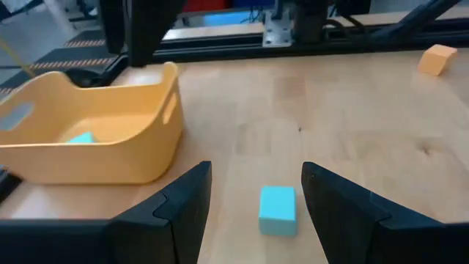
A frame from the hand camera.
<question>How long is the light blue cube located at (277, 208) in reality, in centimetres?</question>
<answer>Approx. 4.1 centimetres</answer>
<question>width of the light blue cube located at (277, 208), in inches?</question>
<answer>Approx. 1.1 inches</answer>
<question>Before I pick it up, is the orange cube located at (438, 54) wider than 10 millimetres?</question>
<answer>Yep</answer>
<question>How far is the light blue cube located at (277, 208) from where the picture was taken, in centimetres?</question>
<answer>Approx. 19.3 centimetres</answer>
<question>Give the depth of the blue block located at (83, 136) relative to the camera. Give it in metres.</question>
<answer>Approx. 0.284 metres</answer>
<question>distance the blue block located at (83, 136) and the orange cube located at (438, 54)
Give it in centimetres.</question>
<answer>Approx. 47.5 centimetres</answer>
